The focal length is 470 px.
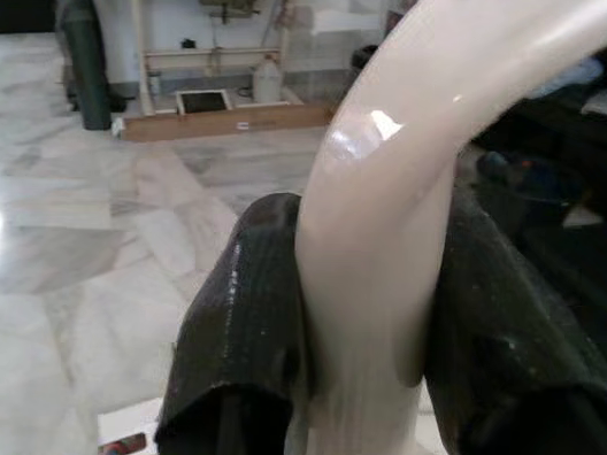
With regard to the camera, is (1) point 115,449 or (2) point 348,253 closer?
(2) point 348,253

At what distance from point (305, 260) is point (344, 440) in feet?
0.121

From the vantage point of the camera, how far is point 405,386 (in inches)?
3.00

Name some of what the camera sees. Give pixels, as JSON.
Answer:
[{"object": "cream dustpan handle", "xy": [402, 145]}]

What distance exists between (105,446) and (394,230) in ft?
3.086

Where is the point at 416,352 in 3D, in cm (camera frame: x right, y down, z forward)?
(1.7, 1.9, 7.2)

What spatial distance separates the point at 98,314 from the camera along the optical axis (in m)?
1.125

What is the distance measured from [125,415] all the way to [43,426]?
16.7 centimetres

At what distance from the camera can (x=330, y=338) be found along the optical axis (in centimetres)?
6.9

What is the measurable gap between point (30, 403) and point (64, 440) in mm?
119

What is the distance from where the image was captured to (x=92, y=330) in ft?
3.553

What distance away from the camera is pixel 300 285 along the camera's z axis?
0.216 ft

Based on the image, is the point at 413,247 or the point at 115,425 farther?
the point at 115,425

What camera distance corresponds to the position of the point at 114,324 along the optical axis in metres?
1.101

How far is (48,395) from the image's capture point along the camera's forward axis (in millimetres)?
941

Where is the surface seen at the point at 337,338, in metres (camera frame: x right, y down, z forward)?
(0.005, 0.016, 0.068)

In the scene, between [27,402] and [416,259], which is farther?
[27,402]

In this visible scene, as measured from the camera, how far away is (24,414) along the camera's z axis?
0.908 meters
